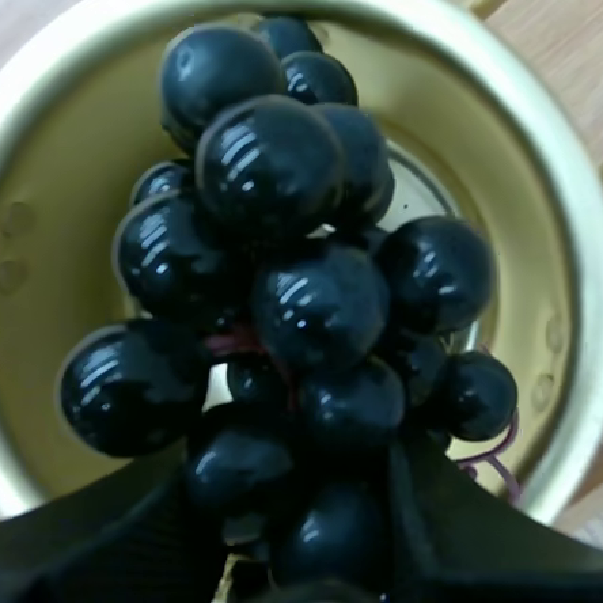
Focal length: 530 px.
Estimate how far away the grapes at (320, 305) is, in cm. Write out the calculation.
Actual size ≈ 1.8 cm
Opposite edges: (301, 260), (347, 367)
Apparent size = √((347 − 301)² + (367 − 260)²) = 116 px
Distance from the camera = focal length × actual size / apparent size = 530 × 1.8 / 116 = 8.2 cm
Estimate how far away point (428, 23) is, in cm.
11.6
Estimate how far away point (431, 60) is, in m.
0.120
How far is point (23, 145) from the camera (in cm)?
12.8
